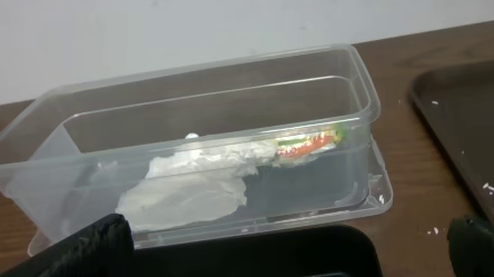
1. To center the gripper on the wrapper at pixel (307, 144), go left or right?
Right, as far as I can tell.
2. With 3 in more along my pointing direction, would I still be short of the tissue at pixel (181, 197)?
Yes
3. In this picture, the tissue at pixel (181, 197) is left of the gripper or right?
Looks like left.
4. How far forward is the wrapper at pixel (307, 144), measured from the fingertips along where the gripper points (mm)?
The wrapper at pixel (307, 144): 155 mm.
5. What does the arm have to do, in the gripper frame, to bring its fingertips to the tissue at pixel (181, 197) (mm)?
Move 89 mm left, 128 mm down and 166 mm forward.
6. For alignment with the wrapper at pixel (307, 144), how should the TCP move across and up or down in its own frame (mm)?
Shift 14 mm right and 69 mm down.
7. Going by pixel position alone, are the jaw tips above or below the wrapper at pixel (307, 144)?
In the picture, the jaw tips are below the wrapper at pixel (307, 144).
